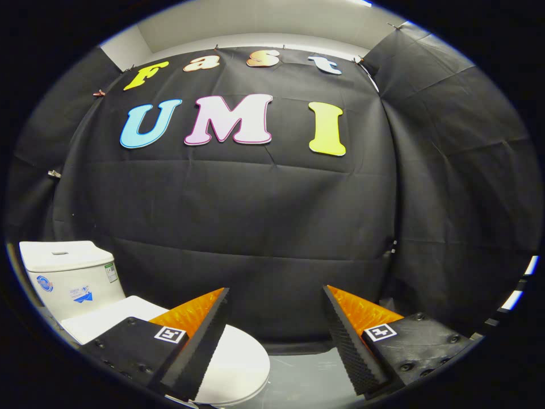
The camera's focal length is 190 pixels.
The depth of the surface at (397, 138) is 70.0 centimeters.
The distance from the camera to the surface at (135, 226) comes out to 60.6 centimeters.
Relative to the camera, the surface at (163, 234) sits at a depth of 61.8 centimeters.
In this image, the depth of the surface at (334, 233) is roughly 67.3 centimeters.
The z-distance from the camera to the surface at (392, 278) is 64.0 centimeters.
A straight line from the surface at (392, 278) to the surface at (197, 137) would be 109.0 centimeters long.
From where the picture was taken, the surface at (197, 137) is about 67.8 centimeters away.
